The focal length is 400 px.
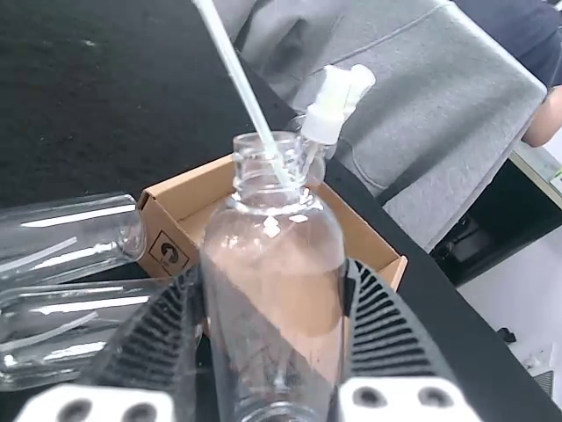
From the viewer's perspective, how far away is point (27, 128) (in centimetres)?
27.0

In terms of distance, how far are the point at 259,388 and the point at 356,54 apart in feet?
1.47

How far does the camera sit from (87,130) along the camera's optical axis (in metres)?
0.30

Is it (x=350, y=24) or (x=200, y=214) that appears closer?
(x=200, y=214)

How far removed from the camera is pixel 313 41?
49.0 cm

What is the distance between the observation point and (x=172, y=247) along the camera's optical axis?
9.30 inches

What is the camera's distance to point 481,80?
0.42 metres

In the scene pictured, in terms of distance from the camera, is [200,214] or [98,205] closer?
[98,205]

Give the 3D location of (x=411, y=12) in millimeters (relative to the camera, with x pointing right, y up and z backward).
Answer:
(152, 221, -453)

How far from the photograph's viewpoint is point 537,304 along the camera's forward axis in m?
0.81

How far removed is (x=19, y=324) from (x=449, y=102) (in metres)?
0.44

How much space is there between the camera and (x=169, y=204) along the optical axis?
10.03 inches

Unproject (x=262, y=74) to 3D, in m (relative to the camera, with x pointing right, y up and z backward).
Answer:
(-0.018, 0.178, -0.530)

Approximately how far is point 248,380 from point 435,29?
1.462 feet

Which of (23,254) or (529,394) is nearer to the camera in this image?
(23,254)

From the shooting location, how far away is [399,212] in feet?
1.61

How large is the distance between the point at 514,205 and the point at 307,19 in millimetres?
599

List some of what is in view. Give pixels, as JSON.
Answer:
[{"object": "clear bottle", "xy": [273, 263]}]
